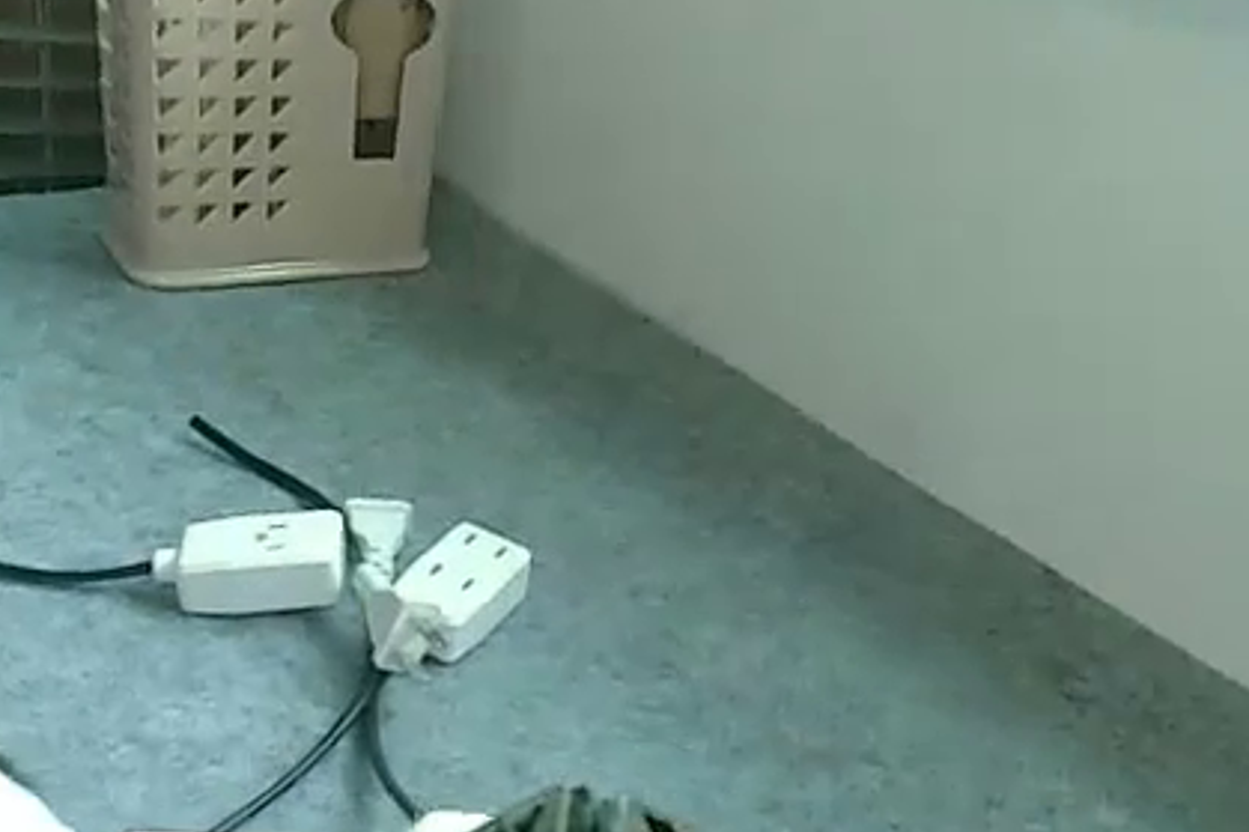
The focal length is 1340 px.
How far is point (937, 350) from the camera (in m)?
0.689
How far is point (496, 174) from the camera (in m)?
0.923
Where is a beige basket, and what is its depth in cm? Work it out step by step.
Pixel: (275, 64)
Opposite edges: (102, 71), (442, 71)
Span in pixels = 442 − 102 = 340 px
Actual span ≈ 18.3 cm
Depth = focal length × actual span ÷ span in pixels = 1340 × 18.3 ÷ 340 = 72.1 cm
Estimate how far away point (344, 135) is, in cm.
77.3
